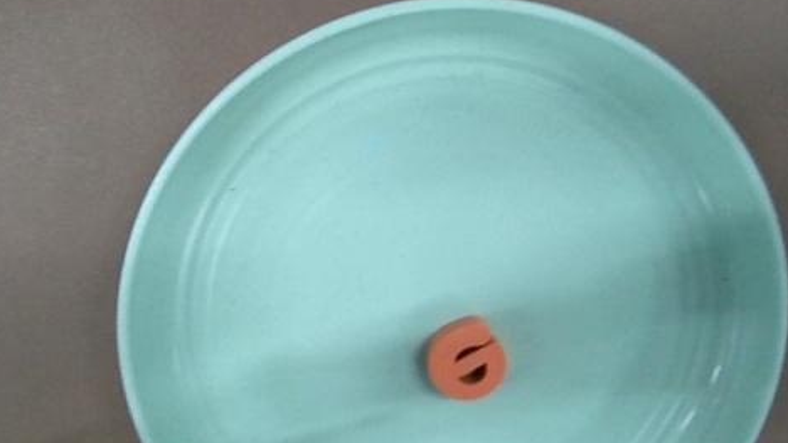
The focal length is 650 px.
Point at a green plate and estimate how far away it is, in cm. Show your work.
Pixel: (435, 160)
Edges: (139, 428), (763, 185)
Span in pixels = sqrt((763 - 139)^2 + (428 - 185)^2) = 670 px
Actual span ≈ 19.5 cm
Distance = focal length * actual span / span in pixels = 650 * 19.5 / 670 = 18.9 cm
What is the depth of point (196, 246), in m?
0.196
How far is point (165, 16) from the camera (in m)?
0.192
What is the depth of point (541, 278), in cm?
21.1
